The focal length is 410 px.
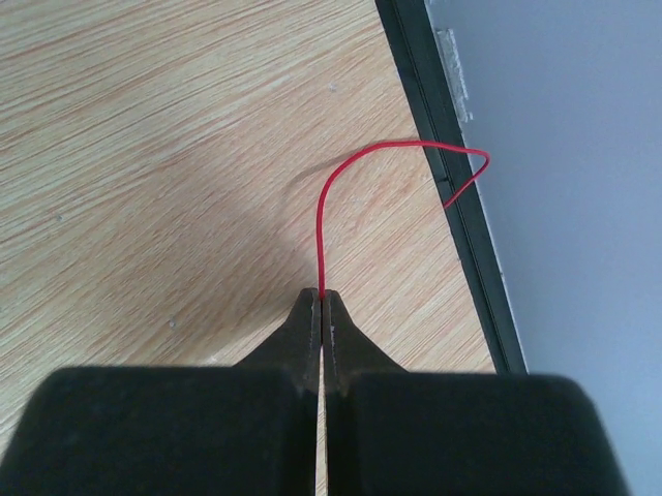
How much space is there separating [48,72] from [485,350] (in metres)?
0.232

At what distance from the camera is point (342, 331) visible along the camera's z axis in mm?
101

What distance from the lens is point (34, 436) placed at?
3.0 centimetres

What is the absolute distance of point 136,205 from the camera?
0.114m

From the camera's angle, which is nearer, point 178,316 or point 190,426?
point 190,426

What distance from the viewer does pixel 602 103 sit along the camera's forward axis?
7.08 inches

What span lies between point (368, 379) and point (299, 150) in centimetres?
11.4

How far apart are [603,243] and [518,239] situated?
0.057 m

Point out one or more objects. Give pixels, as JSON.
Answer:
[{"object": "thin red wire", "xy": [321, 243]}]

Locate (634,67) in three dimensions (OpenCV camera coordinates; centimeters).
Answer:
(12.1, -7.4, 16.2)

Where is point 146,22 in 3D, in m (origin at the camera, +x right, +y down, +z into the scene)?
(-0.049, -0.060, 0.105)

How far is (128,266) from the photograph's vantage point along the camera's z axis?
117 millimetres

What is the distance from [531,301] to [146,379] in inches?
12.76

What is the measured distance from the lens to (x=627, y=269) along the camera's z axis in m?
0.226

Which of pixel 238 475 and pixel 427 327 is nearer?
pixel 238 475

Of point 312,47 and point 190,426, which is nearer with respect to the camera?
point 190,426

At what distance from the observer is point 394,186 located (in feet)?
0.543

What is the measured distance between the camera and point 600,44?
0.166m
